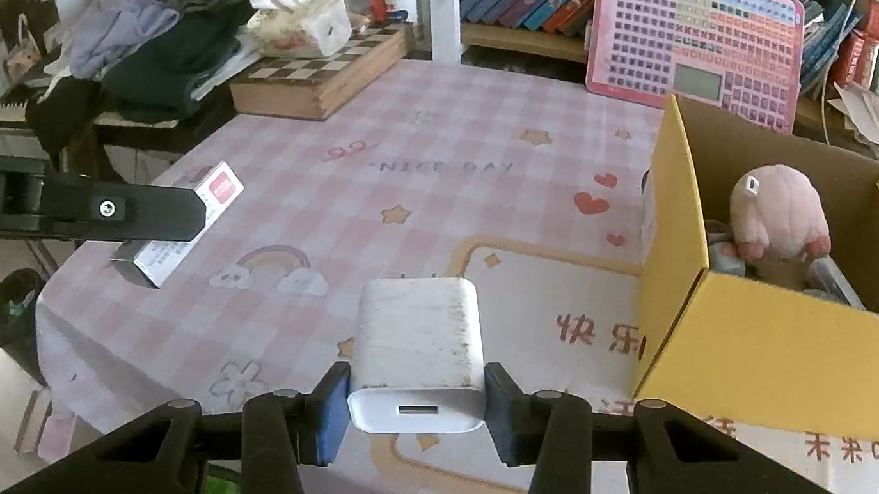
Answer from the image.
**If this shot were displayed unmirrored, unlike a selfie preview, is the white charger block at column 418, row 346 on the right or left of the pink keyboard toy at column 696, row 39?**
left

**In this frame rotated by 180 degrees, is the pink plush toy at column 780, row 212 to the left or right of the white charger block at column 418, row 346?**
left

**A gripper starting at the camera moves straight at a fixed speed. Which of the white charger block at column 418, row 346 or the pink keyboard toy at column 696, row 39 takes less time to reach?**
the white charger block

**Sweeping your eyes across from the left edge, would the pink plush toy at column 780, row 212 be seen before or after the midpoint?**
after

